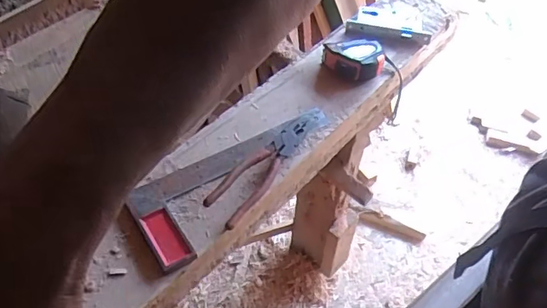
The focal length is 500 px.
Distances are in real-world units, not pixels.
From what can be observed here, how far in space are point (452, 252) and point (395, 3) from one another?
0.792m

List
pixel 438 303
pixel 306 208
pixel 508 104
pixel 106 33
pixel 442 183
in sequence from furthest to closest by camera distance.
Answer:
pixel 508 104
pixel 442 183
pixel 306 208
pixel 438 303
pixel 106 33

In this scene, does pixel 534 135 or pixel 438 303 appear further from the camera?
pixel 534 135

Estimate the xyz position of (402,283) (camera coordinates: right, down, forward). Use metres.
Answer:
(0.340, 0.342, 1.313)

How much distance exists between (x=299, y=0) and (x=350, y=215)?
0.875 m

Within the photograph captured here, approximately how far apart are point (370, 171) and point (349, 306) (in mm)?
438

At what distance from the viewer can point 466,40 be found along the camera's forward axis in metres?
1.855

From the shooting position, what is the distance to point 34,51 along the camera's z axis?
0.781 m

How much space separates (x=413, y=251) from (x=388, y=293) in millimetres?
153

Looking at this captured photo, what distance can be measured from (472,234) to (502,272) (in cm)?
113.4

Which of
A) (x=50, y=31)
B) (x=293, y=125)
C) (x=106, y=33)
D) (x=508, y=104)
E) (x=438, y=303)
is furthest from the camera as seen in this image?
(x=508, y=104)

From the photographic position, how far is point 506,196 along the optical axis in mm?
1531

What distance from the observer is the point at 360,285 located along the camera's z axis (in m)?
1.302

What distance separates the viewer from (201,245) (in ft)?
1.894

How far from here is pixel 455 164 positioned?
1.596m

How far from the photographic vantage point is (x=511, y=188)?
61.34 inches

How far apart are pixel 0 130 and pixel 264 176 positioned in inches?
16.42

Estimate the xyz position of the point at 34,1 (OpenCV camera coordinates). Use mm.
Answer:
(-479, -306, 995)

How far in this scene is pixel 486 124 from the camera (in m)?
1.700

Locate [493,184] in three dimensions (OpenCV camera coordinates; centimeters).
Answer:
(69.1, 9.6, 155.9)

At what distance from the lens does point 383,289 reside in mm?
1299

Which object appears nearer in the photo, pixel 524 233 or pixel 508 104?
pixel 524 233

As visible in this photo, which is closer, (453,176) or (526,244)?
(526,244)
